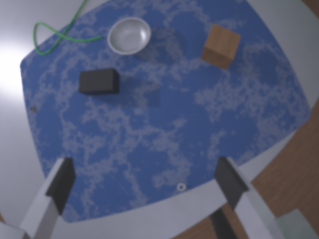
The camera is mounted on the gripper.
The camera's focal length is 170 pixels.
Where along the depth axis is the bowl at pixel 129,36, counting from the camera? No need to be exact.
32 cm.
Where along the depth axis is the surface at 285,54, counting from the camera? No need to be exact.
29 cm.
Where along the depth axis is the surface at 175,102, counting from the camera? No need to be exact.
31 cm.
Where along the depth axis is the surface at 68,156, counting from the camera? No need to be exact.
32 cm.
Where along the depth axis is the cube at pixel 220,46, counting from the camera? No need to be exact.
25 cm.
Where along the depth axis is the block at pixel 99,81, counting from the camera? No need to be exact.
28 cm.
